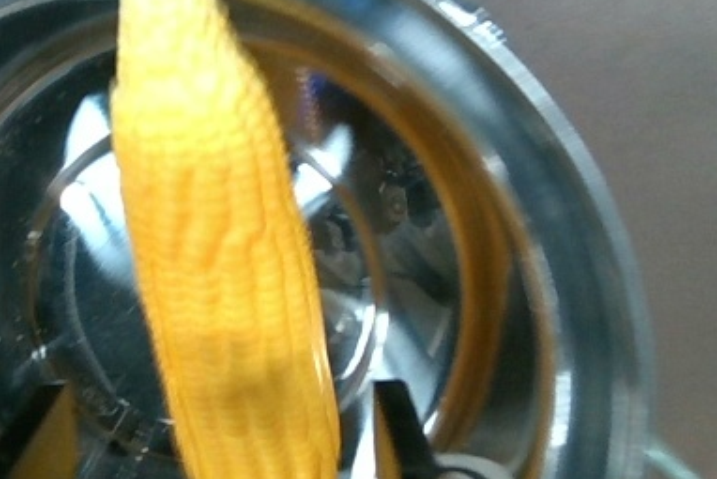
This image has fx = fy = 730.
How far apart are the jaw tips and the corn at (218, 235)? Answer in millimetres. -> 40 mm
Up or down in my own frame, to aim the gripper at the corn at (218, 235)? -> up
